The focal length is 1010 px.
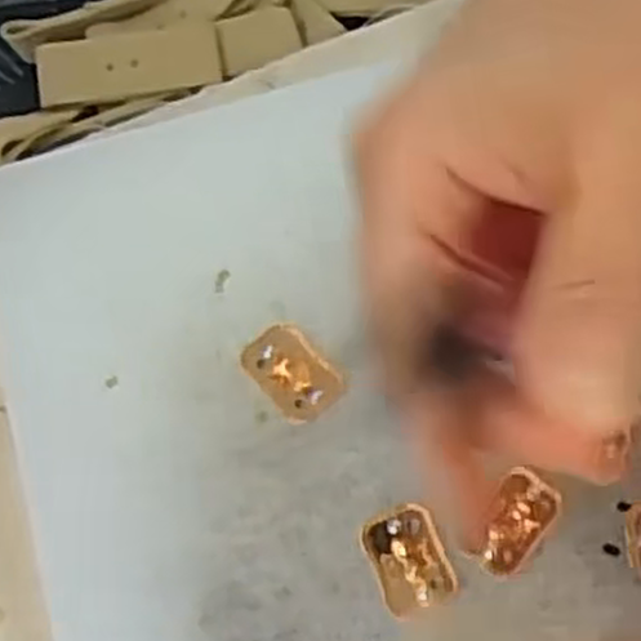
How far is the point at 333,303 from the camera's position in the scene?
0.283 meters

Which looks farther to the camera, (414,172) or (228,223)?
(228,223)

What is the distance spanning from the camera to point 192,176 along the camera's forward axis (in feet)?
0.985

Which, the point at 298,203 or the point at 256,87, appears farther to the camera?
the point at 256,87

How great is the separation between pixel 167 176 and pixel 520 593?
0.154 m

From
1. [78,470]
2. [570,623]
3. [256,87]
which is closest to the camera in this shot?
[570,623]

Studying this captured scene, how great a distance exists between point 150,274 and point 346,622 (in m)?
0.110

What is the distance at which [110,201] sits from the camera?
297 mm

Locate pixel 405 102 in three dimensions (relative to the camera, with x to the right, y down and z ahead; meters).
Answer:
(0.016, -0.042, 0.194)

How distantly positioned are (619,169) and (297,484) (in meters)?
0.129

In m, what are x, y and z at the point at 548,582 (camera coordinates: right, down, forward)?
(0.057, 0.066, 0.249)

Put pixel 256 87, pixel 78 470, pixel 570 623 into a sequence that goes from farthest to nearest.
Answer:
pixel 256 87
pixel 78 470
pixel 570 623

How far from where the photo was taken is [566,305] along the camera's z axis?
17.3 cm

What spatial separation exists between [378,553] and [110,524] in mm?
70

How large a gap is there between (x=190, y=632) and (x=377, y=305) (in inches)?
4.47

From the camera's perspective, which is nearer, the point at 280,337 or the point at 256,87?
the point at 280,337

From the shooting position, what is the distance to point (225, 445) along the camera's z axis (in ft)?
0.891

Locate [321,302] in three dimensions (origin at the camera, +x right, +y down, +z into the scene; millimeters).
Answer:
(1, -5, 283)

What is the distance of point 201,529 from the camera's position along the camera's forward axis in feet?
0.870

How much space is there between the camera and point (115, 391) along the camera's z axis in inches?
10.96

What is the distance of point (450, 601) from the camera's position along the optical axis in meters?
0.249

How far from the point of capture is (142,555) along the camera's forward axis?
0.264 meters

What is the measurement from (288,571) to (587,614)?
76 millimetres
